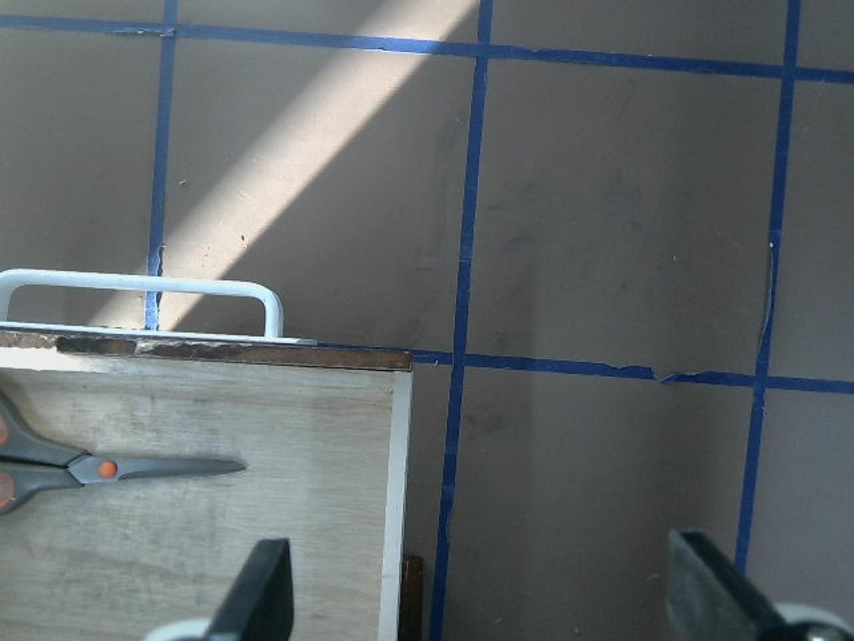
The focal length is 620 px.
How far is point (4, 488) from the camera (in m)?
0.35
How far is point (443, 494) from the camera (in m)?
0.49
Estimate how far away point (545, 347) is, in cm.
48.4
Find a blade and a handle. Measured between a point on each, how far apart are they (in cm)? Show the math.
Blade: at (90, 468), depth: about 36.8 cm
Handle: at (14, 279), depth: about 36.0 cm
Gap in the image plane: about 11.9 cm
Depth gap = 36.8 - 36.0 = 0.8 cm
Total distance = sqrt(gap in the image plane^2 + depth gap^2) = sqrt(11.9^2 + 0.8^2) = 11.9 cm
